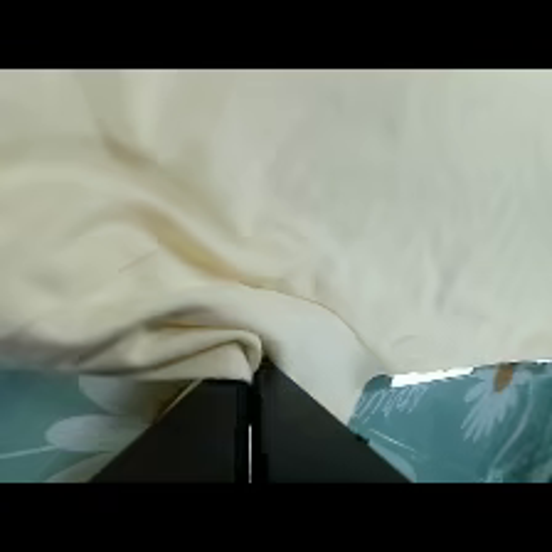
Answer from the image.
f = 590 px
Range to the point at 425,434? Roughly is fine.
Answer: Looks like 0.39 m.
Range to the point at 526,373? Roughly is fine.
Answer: Looks like 0.49 m.
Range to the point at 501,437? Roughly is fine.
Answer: Looks like 0.51 m.
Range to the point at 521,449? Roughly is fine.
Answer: Looks like 0.56 m.
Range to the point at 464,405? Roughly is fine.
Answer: Looks like 0.42 m.
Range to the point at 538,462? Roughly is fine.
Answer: Looks like 0.62 m.
